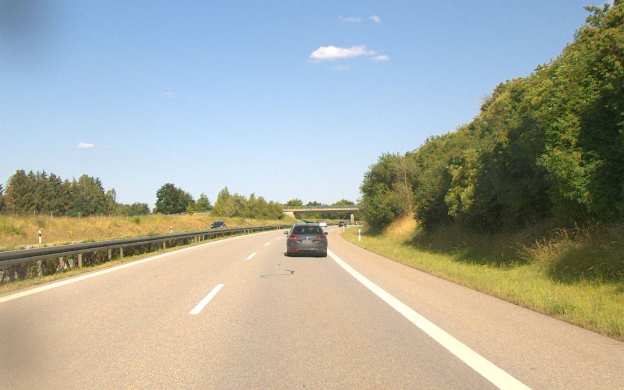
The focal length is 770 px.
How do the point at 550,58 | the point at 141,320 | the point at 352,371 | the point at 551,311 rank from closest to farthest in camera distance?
the point at 352,371 → the point at 141,320 → the point at 551,311 → the point at 550,58

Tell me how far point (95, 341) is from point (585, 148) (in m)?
18.7

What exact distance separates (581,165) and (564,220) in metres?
2.24

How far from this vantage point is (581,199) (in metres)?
23.2

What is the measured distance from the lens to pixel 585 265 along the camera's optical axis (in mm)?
21552

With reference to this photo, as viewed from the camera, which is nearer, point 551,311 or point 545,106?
point 551,311

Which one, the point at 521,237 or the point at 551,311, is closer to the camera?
the point at 551,311

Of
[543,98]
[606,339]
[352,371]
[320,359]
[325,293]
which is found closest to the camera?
[352,371]

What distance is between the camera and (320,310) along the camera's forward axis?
13.1 meters

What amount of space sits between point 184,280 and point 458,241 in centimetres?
2346

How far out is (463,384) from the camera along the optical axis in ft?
23.8

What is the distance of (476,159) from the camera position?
36.4 meters

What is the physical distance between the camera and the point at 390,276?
70.7ft

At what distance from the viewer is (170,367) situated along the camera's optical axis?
779 cm

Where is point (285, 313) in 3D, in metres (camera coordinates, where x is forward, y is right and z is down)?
(12.55, -0.43, 1.86)

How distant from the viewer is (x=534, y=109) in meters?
24.3

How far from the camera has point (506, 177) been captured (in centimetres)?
3240

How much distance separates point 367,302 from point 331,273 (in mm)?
8236

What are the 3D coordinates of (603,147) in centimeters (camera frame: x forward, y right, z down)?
(2357, 885, -136)

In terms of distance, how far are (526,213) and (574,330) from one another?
858 inches

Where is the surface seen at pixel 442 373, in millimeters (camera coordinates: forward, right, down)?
(7749, 1321, 1717)

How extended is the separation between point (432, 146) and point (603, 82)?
2228 inches

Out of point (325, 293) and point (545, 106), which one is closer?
point (325, 293)
